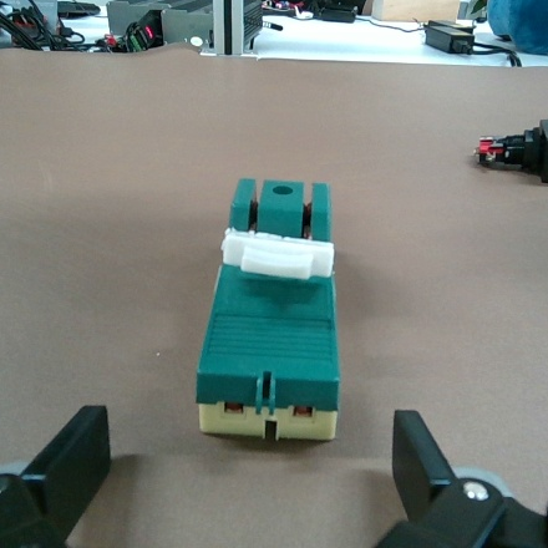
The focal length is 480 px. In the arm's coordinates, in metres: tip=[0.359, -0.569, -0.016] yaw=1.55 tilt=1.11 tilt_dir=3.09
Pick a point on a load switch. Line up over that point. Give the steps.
Load switch: at (273, 324)
Where the gripper would land: (251, 436)
Error right in the picture: about 0.007 m
Error up in the picture: about 0.017 m
Picture right, in the arm's axes = (cos(yaw), sin(yaw)) = (cos(1.55), sin(1.55)) = (0.021, 1.000)
Picture up, in the arm's axes = (-sin(yaw), cos(yaw)) = (-1.000, 0.021)
Move = error right * picture right + error up * picture up = 0.007 * (0.021, 1.000) + 0.017 * (-1.000, 0.021) = (-0.017, 0.007) m
Goal = tip + move = (0.359, -0.569) + (-0.017, 0.007) = (0.342, -0.562) m
Distance to move = sqrt((-0.017)^2 + 0.007^2) = 0.018 m
Lined up to begin with (within 0.02 m)? 0.018 < 0.02, so yes
